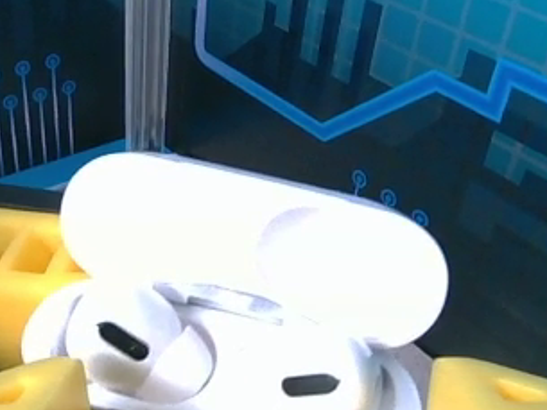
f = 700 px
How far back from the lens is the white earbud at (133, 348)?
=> 0.098 meters
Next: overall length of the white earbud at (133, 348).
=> 0.022 meters
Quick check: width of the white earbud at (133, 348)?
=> 0.015 meters
